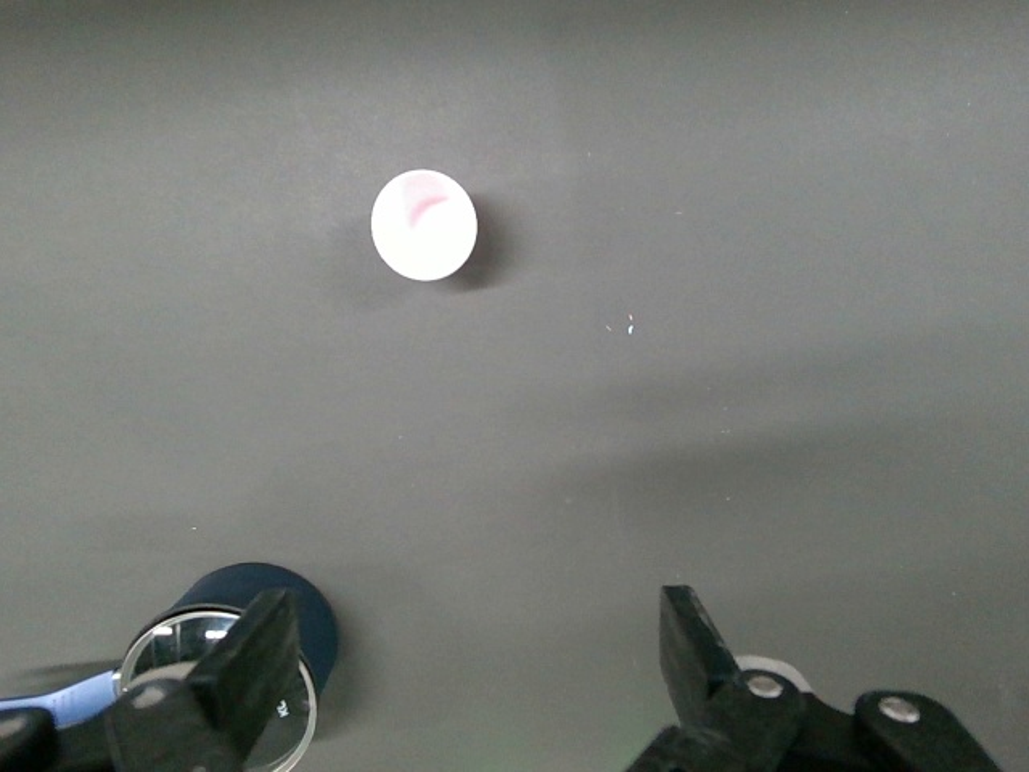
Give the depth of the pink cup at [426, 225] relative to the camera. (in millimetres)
About 487 millimetres.
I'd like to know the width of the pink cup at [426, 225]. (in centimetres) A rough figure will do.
About 8 centimetres across.
